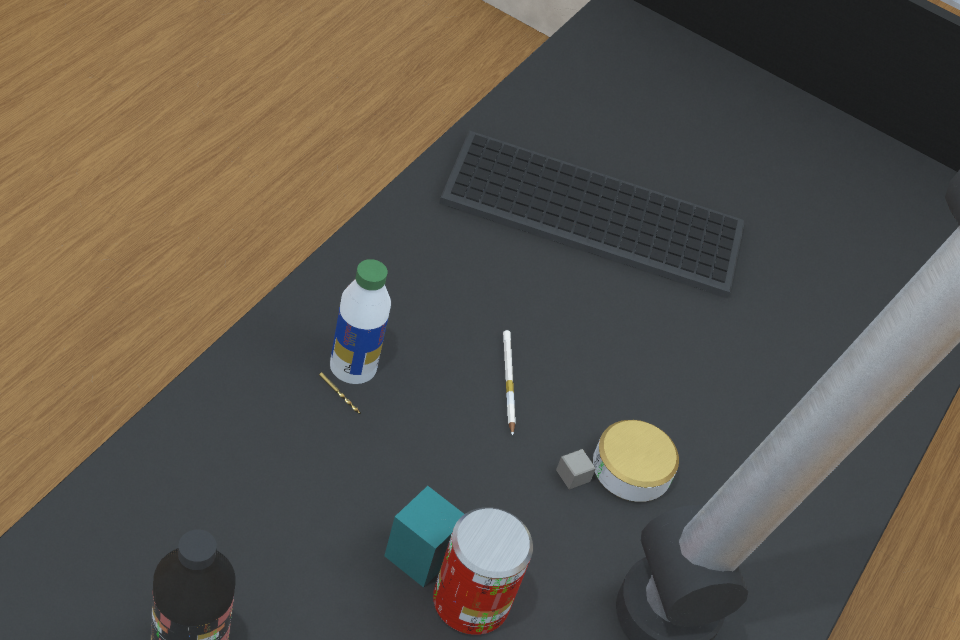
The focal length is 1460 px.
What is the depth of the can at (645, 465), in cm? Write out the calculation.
Real span ≈ 8.4 cm
Opposite edges: (598, 442), (672, 479)
Span in the image = √((672 − 598)² + (479 − 442)²) = 83 px
Depth = focal length × real span / span in the image = 1460 × 8.4 / 83 = 147.8 cm
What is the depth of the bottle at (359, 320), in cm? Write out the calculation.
Real span ≈ 4.8 cm
Opposite edges: (338, 316), (385, 326)
Span in the image = √((385 − 338)² + (326 − 316)²) = 48 px
Depth = focal length × real span / span in the image = 1460 × 4.8 / 48 = 146.0 cm
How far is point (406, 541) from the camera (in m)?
1.359
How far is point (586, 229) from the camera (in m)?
1.725
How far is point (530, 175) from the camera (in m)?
1.768
